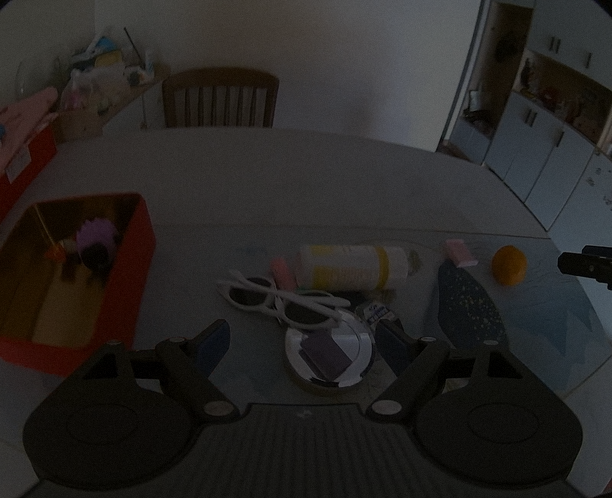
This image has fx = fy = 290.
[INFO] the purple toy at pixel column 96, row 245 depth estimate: 22.6cm.
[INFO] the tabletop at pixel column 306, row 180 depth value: 42.4cm.
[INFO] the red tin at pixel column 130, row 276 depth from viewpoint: 22.3cm.
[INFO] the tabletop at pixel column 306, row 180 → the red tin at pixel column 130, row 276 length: 28.9cm.
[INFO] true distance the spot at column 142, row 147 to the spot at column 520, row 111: 263.7cm.
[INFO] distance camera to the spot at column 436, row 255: 34.8cm.
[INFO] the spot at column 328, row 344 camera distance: 20.6cm.
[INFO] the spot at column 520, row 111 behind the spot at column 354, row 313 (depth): 138.3cm.
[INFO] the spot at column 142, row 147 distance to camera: 45.3cm.
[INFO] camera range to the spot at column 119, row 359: 7.9cm.
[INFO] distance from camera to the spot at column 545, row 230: 160.6cm.
